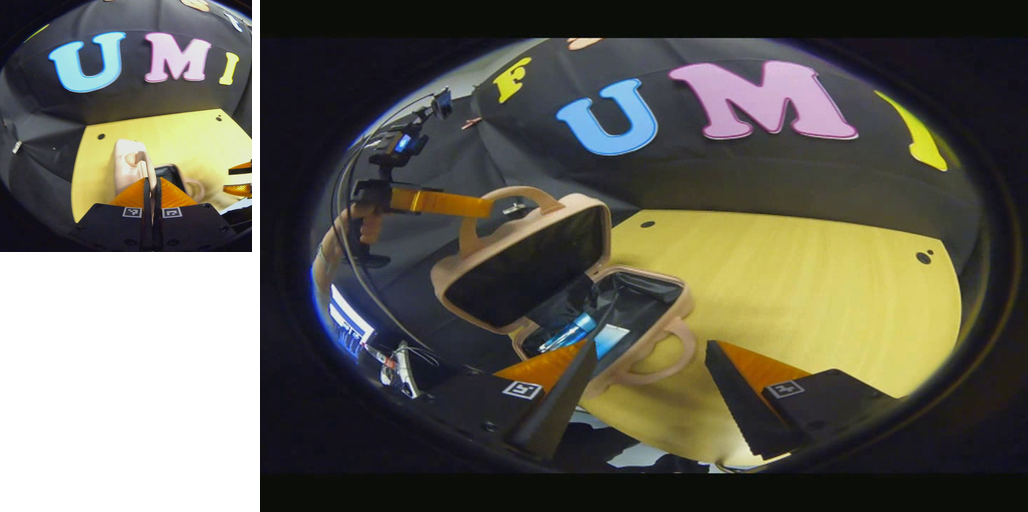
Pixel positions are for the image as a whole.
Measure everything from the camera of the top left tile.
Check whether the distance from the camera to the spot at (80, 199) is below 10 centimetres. No
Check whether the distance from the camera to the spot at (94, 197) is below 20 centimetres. No
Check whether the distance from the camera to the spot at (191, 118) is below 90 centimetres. Yes
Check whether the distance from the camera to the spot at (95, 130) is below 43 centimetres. No
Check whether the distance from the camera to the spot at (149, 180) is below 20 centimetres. Yes
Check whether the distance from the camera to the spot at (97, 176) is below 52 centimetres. Yes
